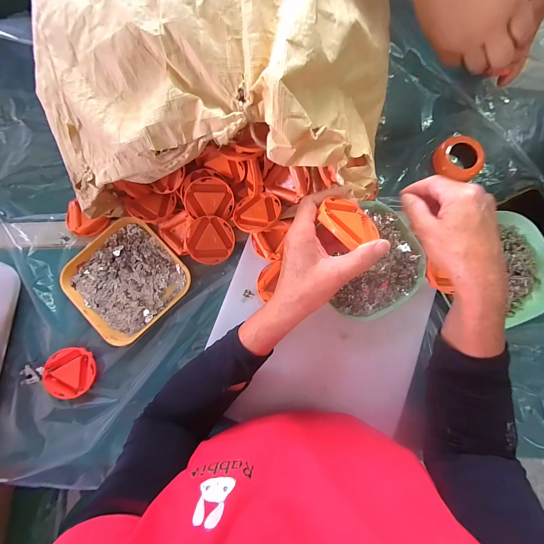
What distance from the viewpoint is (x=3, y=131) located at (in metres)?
0.466

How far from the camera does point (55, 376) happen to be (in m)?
0.381

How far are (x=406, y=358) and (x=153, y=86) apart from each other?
415 mm

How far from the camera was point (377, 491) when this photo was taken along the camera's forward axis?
0.243 m

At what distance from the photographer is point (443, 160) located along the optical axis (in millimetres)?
418

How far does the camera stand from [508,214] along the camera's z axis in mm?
379

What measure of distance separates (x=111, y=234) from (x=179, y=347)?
0.631 ft

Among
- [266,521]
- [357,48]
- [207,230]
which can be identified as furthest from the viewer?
[207,230]

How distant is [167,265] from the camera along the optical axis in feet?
1.320

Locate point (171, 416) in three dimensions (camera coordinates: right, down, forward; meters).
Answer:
(-0.106, 0.153, 0.296)

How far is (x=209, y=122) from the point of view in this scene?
251 millimetres

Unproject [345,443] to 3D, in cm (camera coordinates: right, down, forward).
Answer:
(7.7, 17.8, 29.0)

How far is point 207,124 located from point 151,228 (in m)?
0.201

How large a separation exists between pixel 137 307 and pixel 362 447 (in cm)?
33.2

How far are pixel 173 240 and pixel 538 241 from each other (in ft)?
1.609

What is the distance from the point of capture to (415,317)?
0.364 meters

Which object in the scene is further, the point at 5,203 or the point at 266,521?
the point at 5,203

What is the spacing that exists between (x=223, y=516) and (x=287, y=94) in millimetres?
321

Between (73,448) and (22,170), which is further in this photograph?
(22,170)

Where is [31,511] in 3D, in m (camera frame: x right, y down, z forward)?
(-0.662, 0.658, 0.768)

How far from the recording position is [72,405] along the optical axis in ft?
1.254

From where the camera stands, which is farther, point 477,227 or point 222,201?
point 222,201

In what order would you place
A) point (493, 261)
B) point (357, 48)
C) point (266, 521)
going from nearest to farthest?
point (266, 521)
point (493, 261)
point (357, 48)
